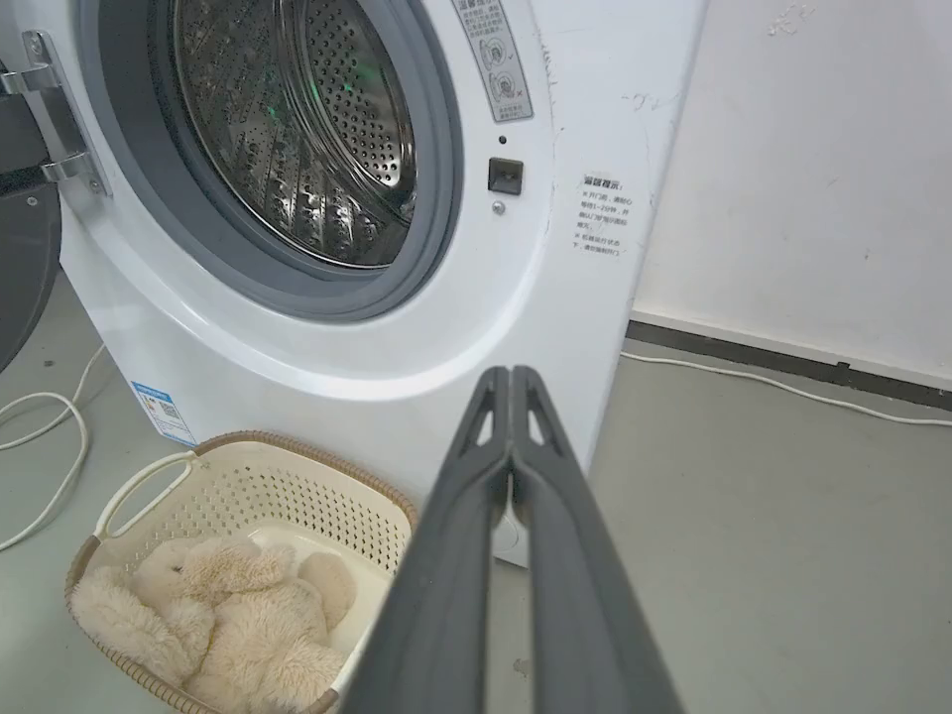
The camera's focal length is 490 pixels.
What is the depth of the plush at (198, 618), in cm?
41.6
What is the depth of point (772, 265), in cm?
79.7
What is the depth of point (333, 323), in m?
0.463
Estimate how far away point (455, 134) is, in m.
0.320
